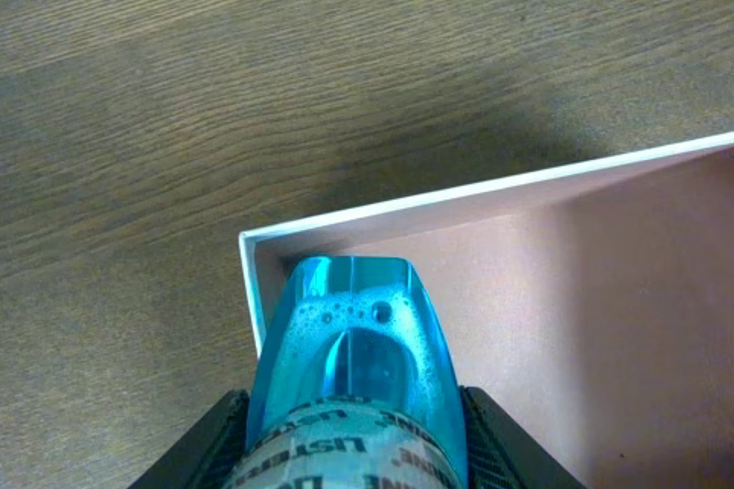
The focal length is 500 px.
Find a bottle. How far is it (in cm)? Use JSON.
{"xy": [357, 450], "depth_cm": 6.6}
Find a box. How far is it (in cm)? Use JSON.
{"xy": [631, 271], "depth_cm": 23.9}
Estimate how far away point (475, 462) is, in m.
0.080
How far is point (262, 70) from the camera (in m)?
0.251
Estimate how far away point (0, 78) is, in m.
0.250
